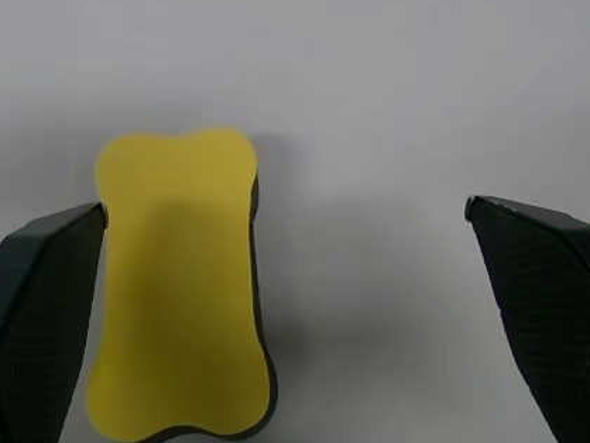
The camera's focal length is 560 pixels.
For this image, determine the depth of the small yellow bone-shaped eraser.
A. 1.2 cm
B. 5.3 cm
C. 11.0 cm
D. 2.5 cm
C.
The length of the small yellow bone-shaped eraser is what?
A. 6.1 cm
B. 46.7 cm
C. 23.7 cm
D. 12.0 cm
A.
How wide does the hand have to open to take the small yellow bone-shaped eraser?
A. 5.9 cm
B. 3.0 cm
B.
